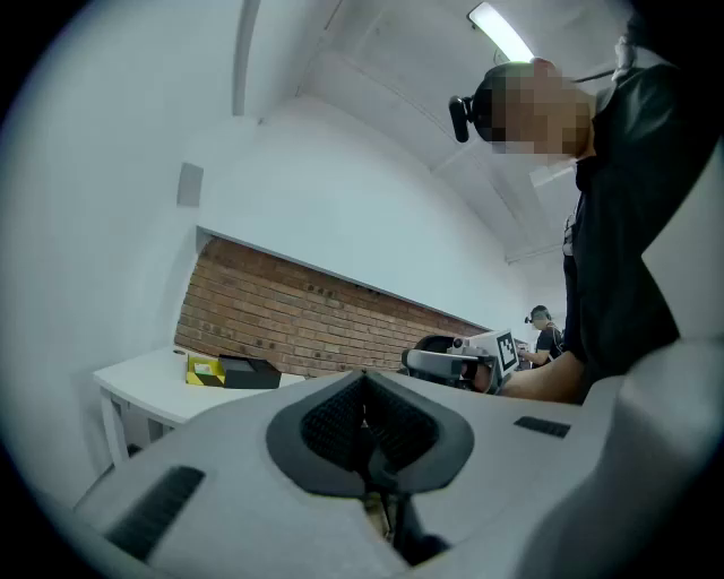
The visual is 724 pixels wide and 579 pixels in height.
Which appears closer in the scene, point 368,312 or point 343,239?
point 343,239

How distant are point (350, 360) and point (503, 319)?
8.323 ft

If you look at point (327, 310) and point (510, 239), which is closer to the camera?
point (327, 310)

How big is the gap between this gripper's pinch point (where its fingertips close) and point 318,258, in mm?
975

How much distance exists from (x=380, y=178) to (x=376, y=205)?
34.5 cm

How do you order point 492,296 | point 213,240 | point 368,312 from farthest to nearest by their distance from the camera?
point 492,296, point 368,312, point 213,240

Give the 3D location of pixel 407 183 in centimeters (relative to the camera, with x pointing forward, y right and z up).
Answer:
(158.2, 49.7, 105.0)

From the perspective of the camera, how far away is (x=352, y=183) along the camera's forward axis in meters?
1.248

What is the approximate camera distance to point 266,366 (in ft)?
2.420

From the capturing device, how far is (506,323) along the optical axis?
2.221m

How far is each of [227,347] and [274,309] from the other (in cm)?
36.1

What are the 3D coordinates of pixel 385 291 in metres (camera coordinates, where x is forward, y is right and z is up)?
(1.224, 0.185, -0.041)

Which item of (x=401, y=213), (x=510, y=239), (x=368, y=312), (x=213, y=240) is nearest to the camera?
(x=213, y=240)

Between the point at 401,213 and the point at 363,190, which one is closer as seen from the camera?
the point at 363,190

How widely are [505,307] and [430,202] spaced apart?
2084 millimetres

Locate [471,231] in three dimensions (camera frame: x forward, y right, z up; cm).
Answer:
(208.5, 155.3, 75.7)

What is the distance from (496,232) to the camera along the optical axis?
8.187 ft

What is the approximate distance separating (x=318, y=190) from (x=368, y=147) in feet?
2.825

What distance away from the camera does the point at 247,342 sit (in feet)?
2.879

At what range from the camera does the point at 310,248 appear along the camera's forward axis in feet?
3.311

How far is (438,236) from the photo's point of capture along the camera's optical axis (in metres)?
1.650

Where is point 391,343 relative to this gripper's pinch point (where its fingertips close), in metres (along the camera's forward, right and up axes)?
(1.224, 0.254, -0.415)

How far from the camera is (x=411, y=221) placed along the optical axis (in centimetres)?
148.9

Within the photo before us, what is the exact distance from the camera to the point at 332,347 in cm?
110.7

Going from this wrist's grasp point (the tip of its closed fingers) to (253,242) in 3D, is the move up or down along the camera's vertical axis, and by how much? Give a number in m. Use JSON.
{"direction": "up", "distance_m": 0.294}

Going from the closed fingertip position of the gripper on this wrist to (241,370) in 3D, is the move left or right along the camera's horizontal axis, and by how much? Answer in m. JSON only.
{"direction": "left", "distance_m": 0.484}

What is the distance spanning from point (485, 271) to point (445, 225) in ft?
3.275
